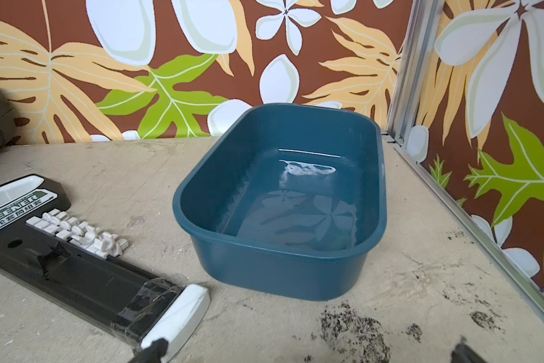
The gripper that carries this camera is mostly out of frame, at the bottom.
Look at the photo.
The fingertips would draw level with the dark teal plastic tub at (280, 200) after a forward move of 0.234 m.
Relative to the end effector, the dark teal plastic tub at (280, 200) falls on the left.
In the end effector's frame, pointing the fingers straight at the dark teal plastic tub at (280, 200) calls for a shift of 0.028 m to the left and 0.065 m down.
